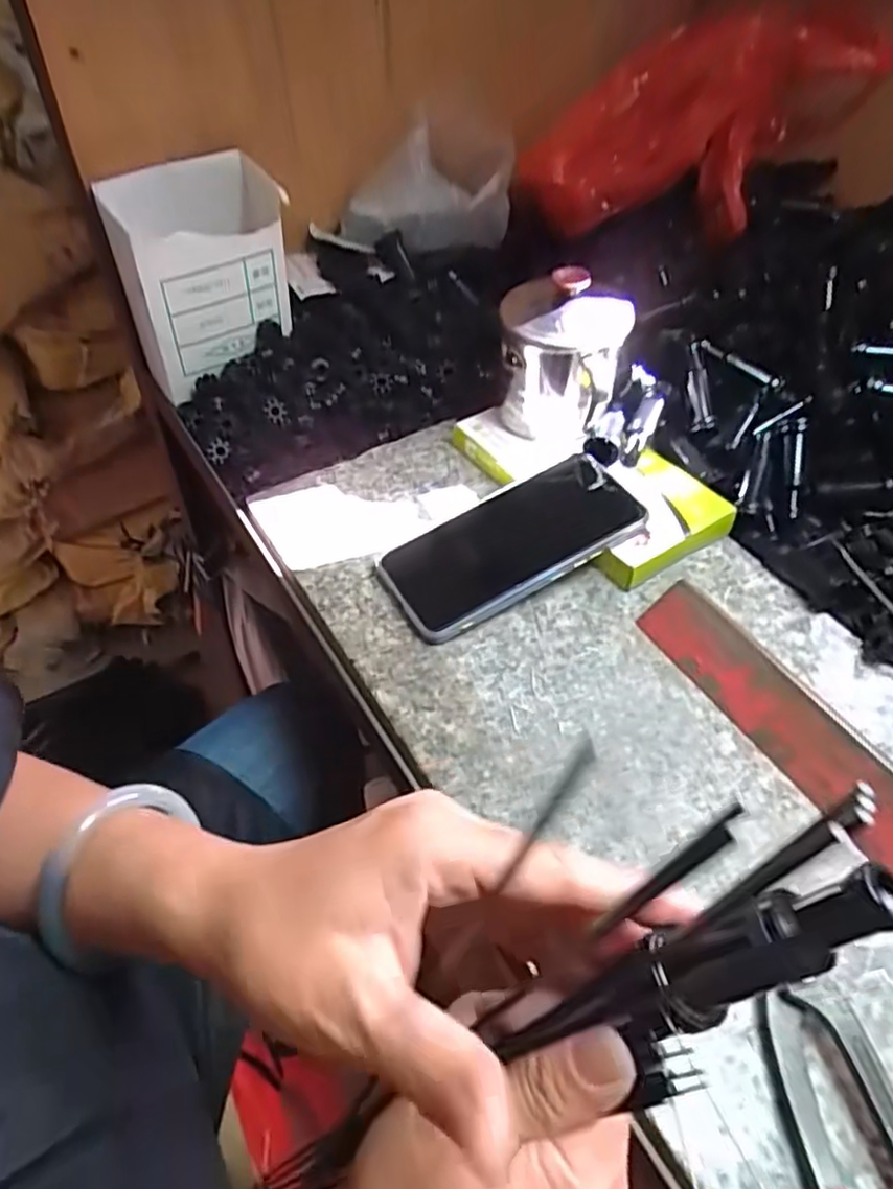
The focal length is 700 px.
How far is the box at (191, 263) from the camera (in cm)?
55.0
